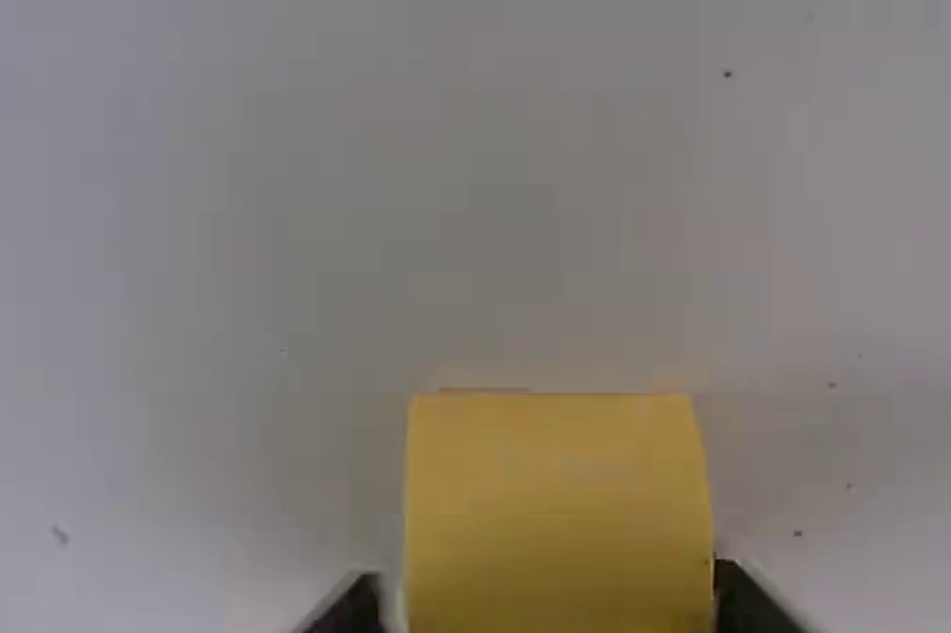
Input: Estimate the distance between the camera and the yellow block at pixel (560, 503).
Output: About 8 centimetres
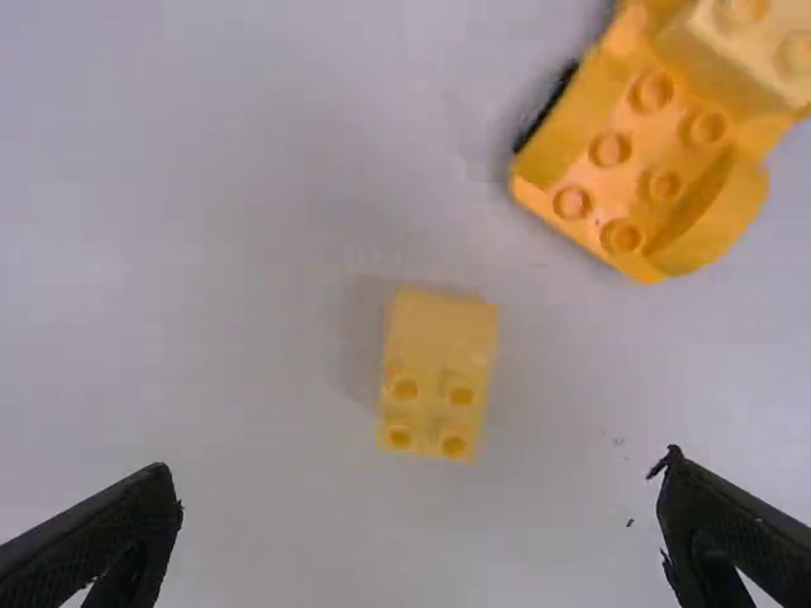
Input: Estimate the distance between the camera and the small loose yellow block at pixel (437, 373).
Output: About 15 centimetres
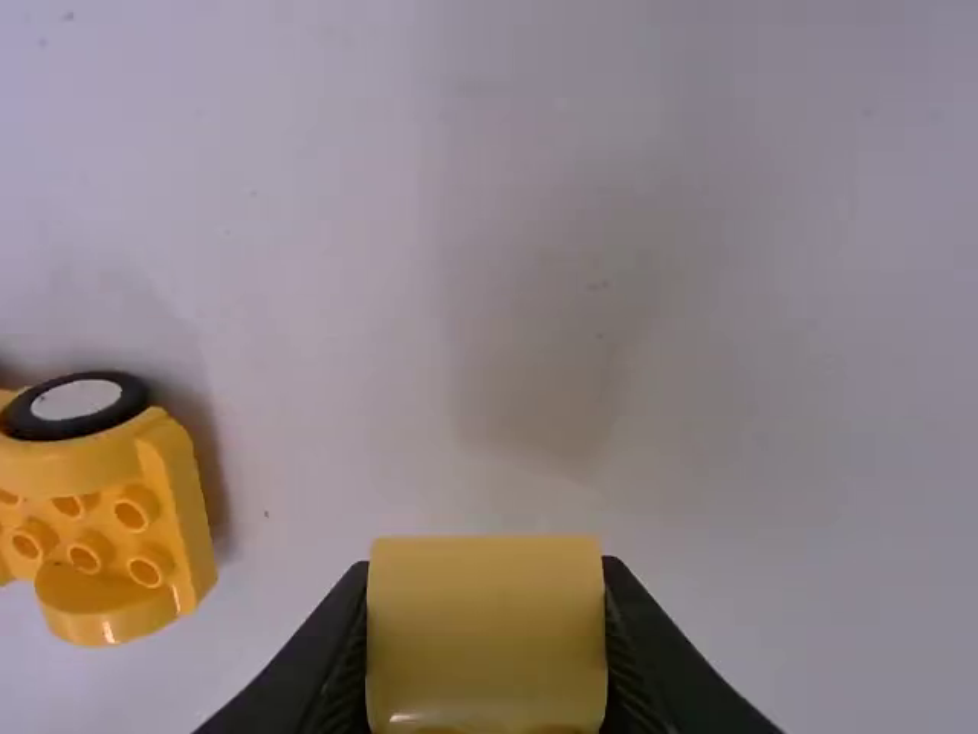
Input: Estimate the distance between the camera and the yellow block at pixel (486, 633).
Output: About 8 centimetres
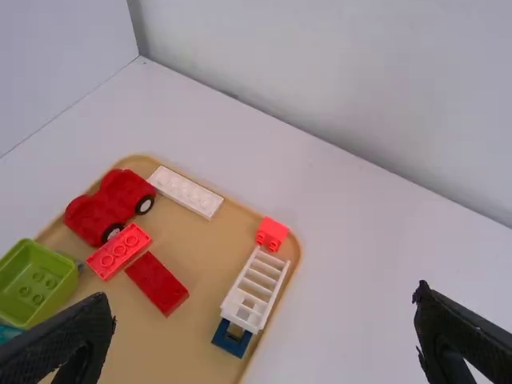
Input: Estimate the distance between the camera and the wooden tray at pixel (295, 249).
Output: About 38 centimetres
